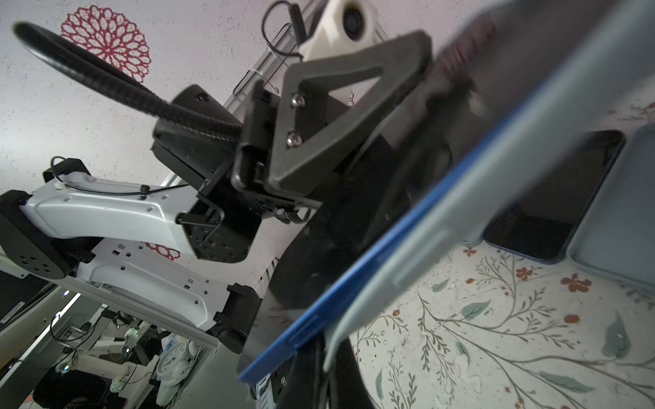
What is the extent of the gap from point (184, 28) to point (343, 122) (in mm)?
711

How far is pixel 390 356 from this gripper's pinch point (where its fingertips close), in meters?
0.240

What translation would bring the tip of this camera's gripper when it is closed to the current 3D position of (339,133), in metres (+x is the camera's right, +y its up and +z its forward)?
(0.006, 0.077, 0.002)

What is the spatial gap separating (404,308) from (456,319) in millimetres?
67

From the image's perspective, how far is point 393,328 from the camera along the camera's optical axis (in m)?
0.300

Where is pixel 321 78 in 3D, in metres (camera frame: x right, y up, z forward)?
(-0.001, 0.054, 0.109)

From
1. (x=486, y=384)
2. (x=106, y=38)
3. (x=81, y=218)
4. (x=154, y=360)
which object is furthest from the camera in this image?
(x=154, y=360)

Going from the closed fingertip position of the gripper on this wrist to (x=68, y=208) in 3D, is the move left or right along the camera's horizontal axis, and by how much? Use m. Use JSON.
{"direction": "left", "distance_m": 0.276}

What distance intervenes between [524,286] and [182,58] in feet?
2.585

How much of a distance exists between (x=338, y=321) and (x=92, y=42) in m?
0.795

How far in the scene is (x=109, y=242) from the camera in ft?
1.036

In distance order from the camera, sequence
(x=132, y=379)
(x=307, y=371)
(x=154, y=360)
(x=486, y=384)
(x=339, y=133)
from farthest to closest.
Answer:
(x=154, y=360)
(x=132, y=379)
(x=486, y=384)
(x=339, y=133)
(x=307, y=371)

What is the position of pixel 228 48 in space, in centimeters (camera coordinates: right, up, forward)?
(-26.1, 38.3, 61.8)

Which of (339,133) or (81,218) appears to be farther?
(81,218)

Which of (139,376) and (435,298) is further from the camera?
(139,376)

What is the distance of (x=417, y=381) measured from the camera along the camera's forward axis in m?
0.244

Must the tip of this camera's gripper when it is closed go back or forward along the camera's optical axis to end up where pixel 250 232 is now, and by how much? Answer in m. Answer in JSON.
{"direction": "forward", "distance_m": 0.130}

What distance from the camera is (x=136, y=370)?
1.034 m

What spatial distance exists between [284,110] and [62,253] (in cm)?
38.0

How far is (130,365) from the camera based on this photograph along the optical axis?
1.034 metres

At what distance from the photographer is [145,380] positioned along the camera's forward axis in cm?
99.6

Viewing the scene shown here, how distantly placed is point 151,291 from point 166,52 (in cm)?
54.4

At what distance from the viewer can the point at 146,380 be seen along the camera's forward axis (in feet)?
3.277

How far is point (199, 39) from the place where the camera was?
59.2cm

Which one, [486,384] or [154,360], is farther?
[154,360]

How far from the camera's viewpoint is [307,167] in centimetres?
10.8

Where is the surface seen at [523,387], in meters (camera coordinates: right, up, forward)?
(0.162, -0.142, 0.185)
